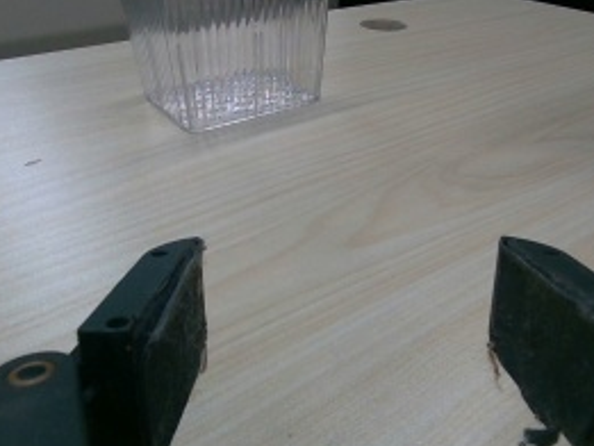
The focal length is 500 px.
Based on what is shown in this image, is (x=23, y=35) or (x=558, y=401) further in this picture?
(x=23, y=35)

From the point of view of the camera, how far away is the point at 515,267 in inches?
3.42

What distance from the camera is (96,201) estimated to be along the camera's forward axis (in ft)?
0.858

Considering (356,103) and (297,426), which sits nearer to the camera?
(297,426)

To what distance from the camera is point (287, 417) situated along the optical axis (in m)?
0.149

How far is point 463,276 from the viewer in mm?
204

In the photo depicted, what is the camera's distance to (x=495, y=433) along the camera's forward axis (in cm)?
14.2

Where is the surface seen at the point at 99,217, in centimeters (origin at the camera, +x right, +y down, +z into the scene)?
(-9.8, -0.3, 24.8)

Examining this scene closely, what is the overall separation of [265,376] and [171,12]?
23.0cm

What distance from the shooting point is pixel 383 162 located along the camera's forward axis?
29.3cm

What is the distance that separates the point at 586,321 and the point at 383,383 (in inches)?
3.92

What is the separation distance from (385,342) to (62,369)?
0.128m

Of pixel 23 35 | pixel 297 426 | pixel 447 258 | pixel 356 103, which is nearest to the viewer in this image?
pixel 297 426

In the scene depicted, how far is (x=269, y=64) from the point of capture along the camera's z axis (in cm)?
32.6

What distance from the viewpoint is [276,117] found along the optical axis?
0.357m

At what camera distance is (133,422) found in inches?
2.61

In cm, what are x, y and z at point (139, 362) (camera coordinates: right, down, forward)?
(-2.0, 1.8, 6.5)

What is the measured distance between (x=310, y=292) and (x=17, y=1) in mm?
1524

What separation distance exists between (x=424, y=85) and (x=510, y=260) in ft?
1.156

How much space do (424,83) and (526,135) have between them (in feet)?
0.390

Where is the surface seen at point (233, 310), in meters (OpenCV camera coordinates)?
(-0.024, 0.034, 0.189)

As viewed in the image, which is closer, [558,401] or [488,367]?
[558,401]

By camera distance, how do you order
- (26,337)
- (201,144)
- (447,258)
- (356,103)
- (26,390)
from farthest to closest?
(356,103), (201,144), (447,258), (26,337), (26,390)
